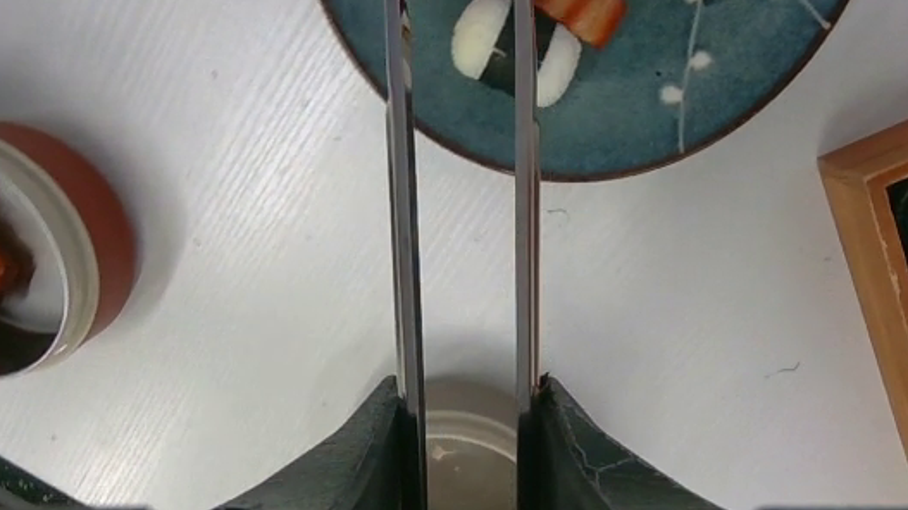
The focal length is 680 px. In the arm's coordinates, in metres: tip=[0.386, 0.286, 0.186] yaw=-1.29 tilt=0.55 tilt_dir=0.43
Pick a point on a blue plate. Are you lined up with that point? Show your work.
Blue plate: at (646, 100)
Going straight down, the gripper lands at: (509, 220)
Error right in the image: about 0.056 m
Error up in the image: about 0.055 m
Image right, in the arm's axes = (cos(yaw), sin(yaw)) = (cos(-1.29), sin(-1.29)) = (0.277, -0.961)
Image up, in the arm's axes = (-sin(yaw), cos(yaw)) = (0.961, 0.277)
Move = error right * image right + error up * image up = 0.056 * (0.277, -0.961) + 0.055 * (0.961, 0.277) = (0.068, -0.039) m
Goal = tip + move = (0.386, 0.286) + (0.068, -0.039) = (0.454, 0.247) m
Length of the move = sqrt(0.068^2 + (-0.039)^2) = 0.078 m
Lined up (within 0.02 m)? 0.078 >= 0.02, so no
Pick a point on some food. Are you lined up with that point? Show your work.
Food: at (581, 4)
Going straight down, the gripper lands at: (509, 220)
Error right in the image: about 0.027 m
Error up in the image: about 0.090 m
Image right, in the arm's axes = (cos(yaw), sin(yaw)) = (cos(-1.29), sin(-1.29)) = (0.277, -0.961)
Image up, in the arm's axes = (-sin(yaw), cos(yaw)) = (0.961, 0.277)
Move = error right * image right + error up * image up = 0.027 * (0.277, -0.961) + 0.090 * (0.961, 0.277) = (0.094, -0.001) m
Goal = tip + move = (0.386, 0.286) + (0.094, -0.001) = (0.480, 0.285) m
Length of the move = sqrt(0.094^2 + (-0.001)^2) = 0.094 m
Lined up (within 0.02 m)? 0.094 >= 0.02, so no
